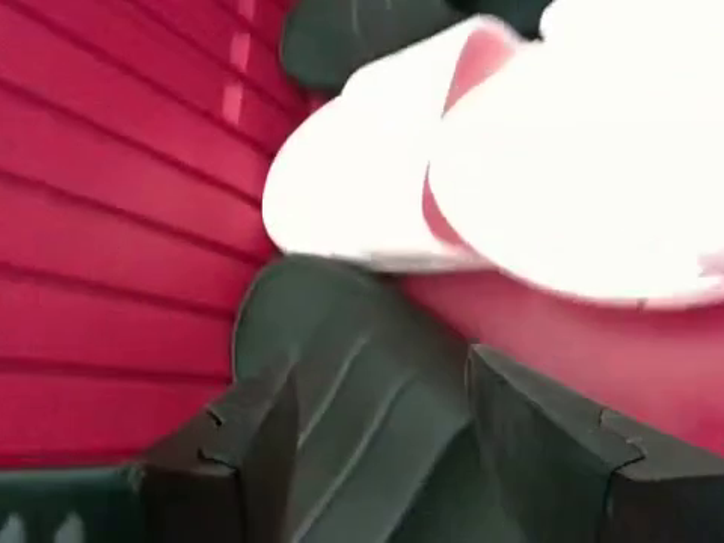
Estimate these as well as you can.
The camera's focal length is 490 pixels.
which is deeper the spot at (x=207, y=450) or the pink slide at (x=576, y=151)
Tell me briefly.
The pink slide at (x=576, y=151) is the farther one.
Can you tell how far the spot at (x=634, y=89) is from the camera, in cm? Tell me briefly.
Depth: 13.3 cm.
Would the spot at (x=121, y=359) be farther from the viewpoint than the spot at (x=506, y=141)? (yes/no)
Yes.
What is the distance between the camera and the spot at (x=58, y=166), in cm? Tell me briefly.
Close to 17.4 cm.
Figure out the depth difference between the spot at (x=223, y=252) and the closer spot at (x=533, y=147)
Answer in cm. Tell me briefly.
It's 8.0 cm deeper.
how far apart the pink slide at (x=576, y=151) and the spot at (x=207, y=450)
Answer in cm. Tell me briefly.
I get 13.1 cm.
If I drew a straight line from the spot at (x=533, y=147) to the spot at (x=506, y=141), how long would it be, in cm? Tell me briefly.
roughly 1.0 cm
